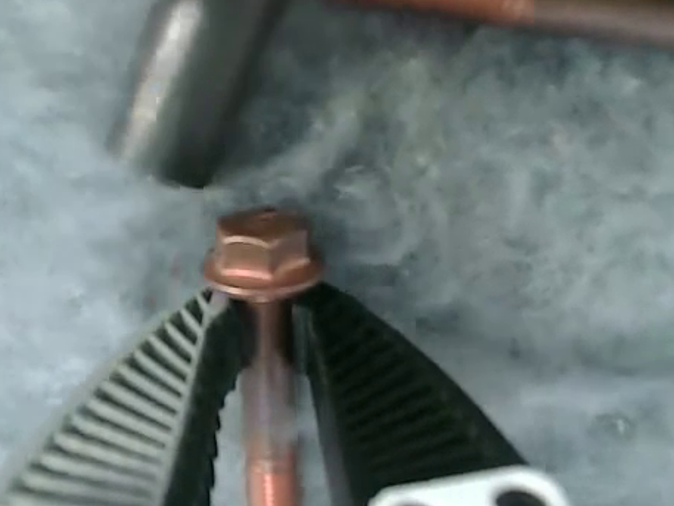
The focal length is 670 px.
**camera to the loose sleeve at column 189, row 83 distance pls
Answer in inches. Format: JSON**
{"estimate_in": 3.9}

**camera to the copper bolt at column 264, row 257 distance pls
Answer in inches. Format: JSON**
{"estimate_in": 4.2}

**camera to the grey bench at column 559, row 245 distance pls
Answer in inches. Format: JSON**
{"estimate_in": 4.8}

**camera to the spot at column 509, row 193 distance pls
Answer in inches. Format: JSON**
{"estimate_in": 4.7}

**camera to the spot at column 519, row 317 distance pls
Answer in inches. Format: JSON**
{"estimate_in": 5.0}

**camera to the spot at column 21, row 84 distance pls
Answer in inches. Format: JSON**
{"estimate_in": 4.3}

